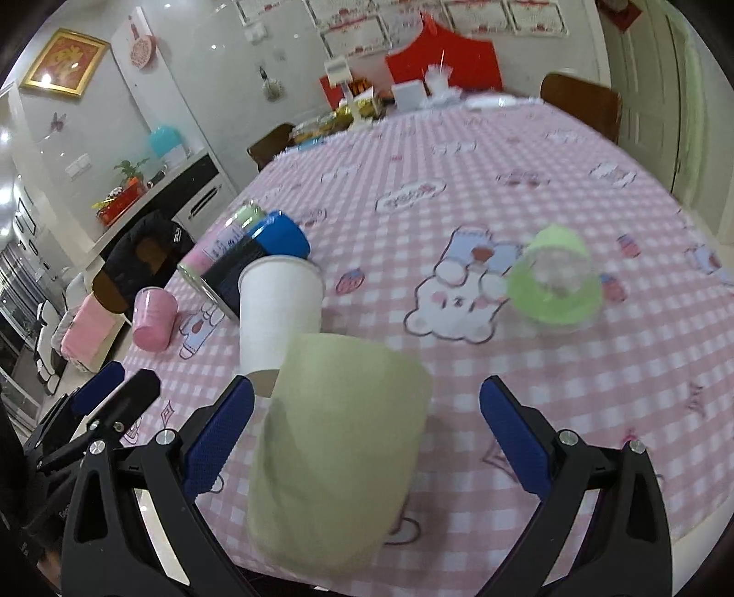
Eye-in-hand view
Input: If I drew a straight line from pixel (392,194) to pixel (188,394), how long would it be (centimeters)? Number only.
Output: 34.4
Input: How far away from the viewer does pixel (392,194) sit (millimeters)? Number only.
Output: 360
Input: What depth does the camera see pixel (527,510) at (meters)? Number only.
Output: 0.100
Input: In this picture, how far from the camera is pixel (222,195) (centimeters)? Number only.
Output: 142.0
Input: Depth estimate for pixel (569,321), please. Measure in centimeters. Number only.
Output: 15.8
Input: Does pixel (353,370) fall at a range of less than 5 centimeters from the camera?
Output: No.
